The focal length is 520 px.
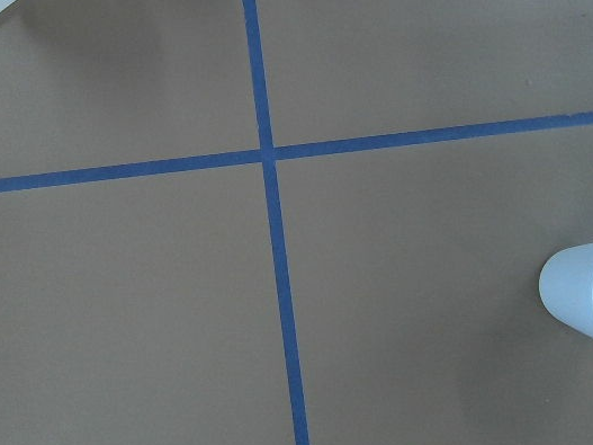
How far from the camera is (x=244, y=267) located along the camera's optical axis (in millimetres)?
388

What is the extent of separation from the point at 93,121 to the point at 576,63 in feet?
1.217

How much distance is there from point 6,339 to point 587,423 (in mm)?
435

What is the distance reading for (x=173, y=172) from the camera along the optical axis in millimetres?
386

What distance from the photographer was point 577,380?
0.402 m

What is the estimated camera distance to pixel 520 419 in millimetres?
398

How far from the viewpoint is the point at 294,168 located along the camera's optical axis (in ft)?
1.285

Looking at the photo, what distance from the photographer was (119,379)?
380 mm

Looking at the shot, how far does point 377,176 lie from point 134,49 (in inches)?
8.11

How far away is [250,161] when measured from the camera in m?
0.390

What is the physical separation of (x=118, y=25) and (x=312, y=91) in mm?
154

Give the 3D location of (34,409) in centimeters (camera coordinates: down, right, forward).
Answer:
(13.5, -19.0, 37.6)

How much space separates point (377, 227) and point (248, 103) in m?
0.135

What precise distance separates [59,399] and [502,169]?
37.0cm

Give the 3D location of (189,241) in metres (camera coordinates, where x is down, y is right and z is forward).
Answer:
(0.014, -0.079, 0.386)

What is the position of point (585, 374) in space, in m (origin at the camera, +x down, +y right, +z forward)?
(0.114, 0.218, 0.402)

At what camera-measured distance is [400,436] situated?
39.2cm

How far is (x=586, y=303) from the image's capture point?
1.074 feet
